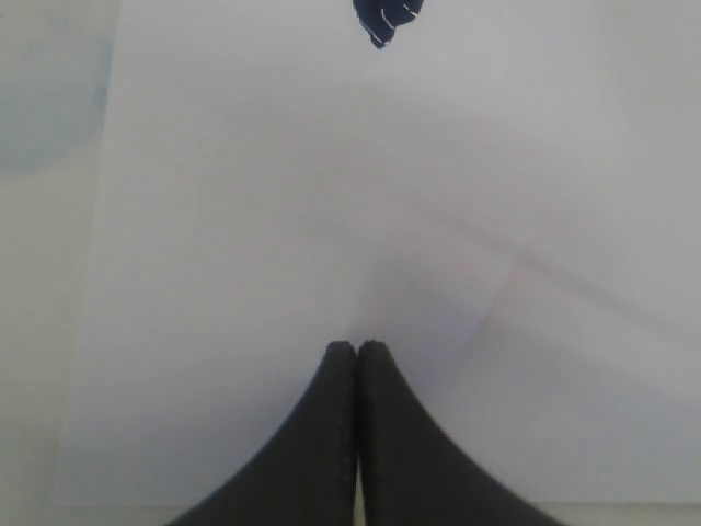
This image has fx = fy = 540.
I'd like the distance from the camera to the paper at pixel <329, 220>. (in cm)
Approx. 14 cm
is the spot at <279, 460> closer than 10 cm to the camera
Yes
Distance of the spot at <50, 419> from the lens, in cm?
Approx. 12 cm
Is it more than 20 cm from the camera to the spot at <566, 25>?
No
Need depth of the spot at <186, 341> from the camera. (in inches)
Approx. 5 in
